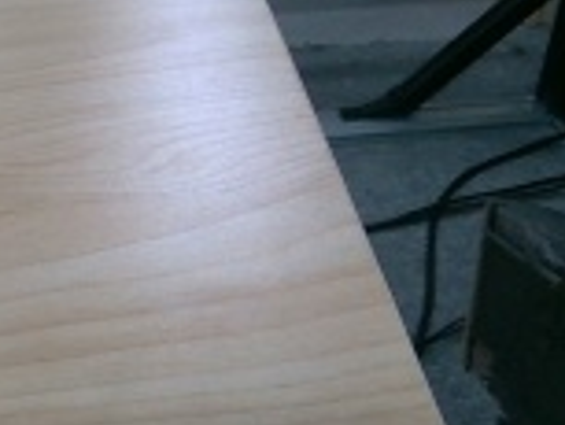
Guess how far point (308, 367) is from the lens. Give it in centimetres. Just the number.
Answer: 16.6
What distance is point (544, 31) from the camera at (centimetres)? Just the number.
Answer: 161.2
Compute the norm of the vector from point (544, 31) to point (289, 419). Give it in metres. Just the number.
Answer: 1.578
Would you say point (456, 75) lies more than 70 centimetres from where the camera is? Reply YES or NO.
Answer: YES
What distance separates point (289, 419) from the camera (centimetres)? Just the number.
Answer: 15.5
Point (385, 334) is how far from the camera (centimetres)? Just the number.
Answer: 17.3
